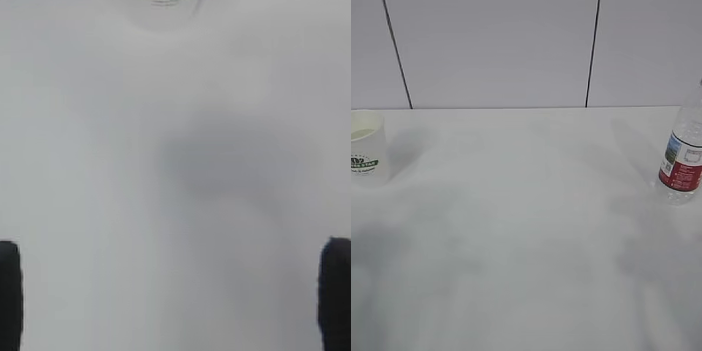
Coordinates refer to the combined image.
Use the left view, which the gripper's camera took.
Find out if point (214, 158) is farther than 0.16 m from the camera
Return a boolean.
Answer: true
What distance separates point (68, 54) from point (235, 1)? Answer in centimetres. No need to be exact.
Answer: approx. 12 cm
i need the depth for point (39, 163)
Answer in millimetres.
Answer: approx. 325 mm
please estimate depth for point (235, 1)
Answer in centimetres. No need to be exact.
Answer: approx. 39 cm
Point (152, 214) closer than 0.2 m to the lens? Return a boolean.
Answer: false
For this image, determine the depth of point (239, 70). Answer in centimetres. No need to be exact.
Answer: approx. 36 cm
